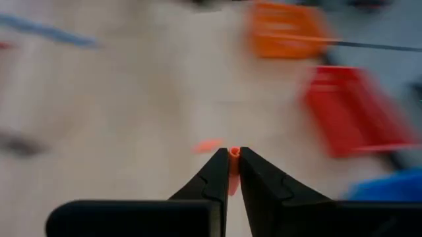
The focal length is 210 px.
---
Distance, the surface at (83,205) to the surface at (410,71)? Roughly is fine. around 3046 mm
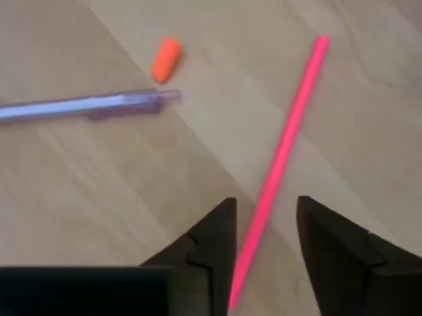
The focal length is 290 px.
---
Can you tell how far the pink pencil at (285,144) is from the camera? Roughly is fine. around 158 mm
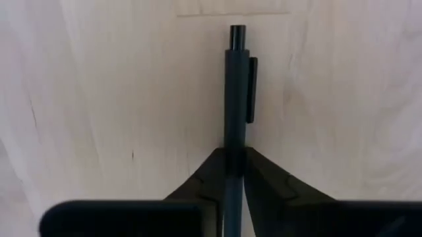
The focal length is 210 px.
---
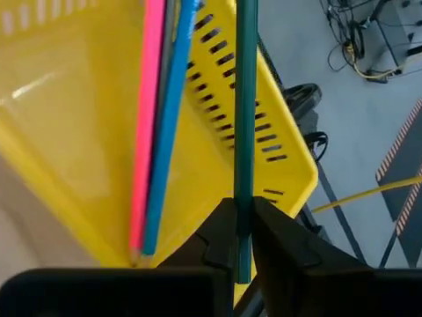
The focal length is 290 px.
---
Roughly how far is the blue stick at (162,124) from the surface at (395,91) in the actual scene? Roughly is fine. around 2920 mm
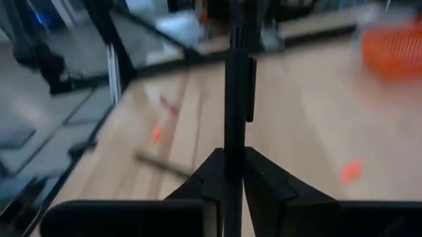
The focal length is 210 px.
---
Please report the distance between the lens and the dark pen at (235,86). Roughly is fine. around 87 mm
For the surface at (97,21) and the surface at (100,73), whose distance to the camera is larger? the surface at (100,73)
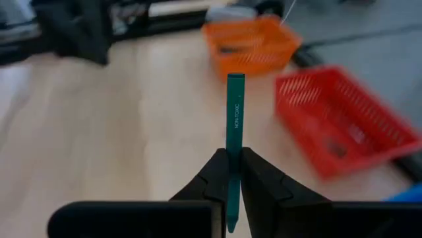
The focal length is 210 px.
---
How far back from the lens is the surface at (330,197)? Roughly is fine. around 242 mm
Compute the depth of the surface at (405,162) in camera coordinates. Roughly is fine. around 259 mm
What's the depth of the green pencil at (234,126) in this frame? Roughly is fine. around 97 mm
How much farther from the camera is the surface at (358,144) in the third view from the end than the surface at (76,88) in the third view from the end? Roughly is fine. around 1870 mm
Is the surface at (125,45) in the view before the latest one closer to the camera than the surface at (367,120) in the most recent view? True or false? false
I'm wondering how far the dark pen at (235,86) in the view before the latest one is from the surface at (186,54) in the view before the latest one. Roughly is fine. around 522 mm
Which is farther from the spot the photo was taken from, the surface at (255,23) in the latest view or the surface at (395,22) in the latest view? the surface at (395,22) in the latest view
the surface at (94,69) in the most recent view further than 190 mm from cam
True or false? true
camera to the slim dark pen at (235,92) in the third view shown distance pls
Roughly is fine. around 86 mm
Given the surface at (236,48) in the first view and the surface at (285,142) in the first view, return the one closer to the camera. the surface at (285,142) in the first view
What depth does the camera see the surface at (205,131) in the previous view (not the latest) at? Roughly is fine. around 381 mm
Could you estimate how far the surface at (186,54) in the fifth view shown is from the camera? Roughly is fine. around 576 mm
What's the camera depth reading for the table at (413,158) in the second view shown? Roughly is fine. around 149 mm
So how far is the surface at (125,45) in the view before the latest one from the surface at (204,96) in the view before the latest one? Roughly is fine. around 290 mm
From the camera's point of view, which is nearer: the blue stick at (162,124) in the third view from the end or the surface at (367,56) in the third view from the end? the blue stick at (162,124) in the third view from the end
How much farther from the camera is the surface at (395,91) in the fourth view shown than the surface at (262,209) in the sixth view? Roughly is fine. 2403 mm
